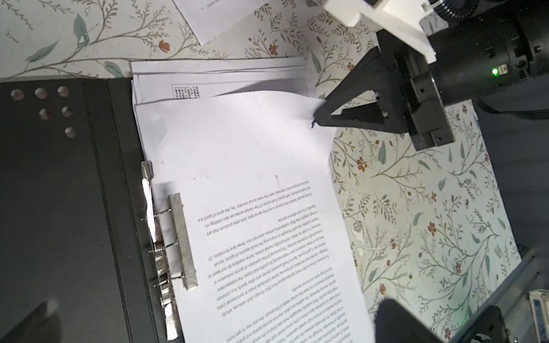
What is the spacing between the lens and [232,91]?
316 millimetres

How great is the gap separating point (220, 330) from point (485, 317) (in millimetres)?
464

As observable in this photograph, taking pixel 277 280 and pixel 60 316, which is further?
pixel 277 280

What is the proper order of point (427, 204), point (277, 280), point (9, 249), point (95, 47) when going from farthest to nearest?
point (427, 204) > point (277, 280) > point (95, 47) > point (9, 249)

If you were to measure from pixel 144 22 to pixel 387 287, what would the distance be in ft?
1.32

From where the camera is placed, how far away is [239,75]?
0.33 metres

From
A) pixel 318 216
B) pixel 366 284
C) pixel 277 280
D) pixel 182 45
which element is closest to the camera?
pixel 182 45

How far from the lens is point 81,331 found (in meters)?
0.21

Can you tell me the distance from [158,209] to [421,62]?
0.23 m

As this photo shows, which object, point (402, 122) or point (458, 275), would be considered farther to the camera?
point (458, 275)

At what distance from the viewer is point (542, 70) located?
25.8 centimetres

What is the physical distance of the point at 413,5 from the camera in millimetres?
247

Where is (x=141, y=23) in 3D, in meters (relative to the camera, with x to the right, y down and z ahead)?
(-0.121, -0.126, 0.264)

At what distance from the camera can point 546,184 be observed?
2.279 feet

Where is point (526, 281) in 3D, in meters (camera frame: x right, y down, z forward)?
(0.445, 0.179, 0.694)

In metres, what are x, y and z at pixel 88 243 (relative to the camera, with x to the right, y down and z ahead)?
(-0.135, 0.049, 0.218)

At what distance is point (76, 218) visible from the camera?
214 mm

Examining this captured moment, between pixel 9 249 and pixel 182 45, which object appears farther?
pixel 182 45

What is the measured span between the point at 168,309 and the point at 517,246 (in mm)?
733

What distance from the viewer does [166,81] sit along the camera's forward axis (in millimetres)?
270

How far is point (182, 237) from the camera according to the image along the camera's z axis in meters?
0.25

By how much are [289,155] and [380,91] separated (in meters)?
0.11

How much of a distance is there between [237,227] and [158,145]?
0.333 ft
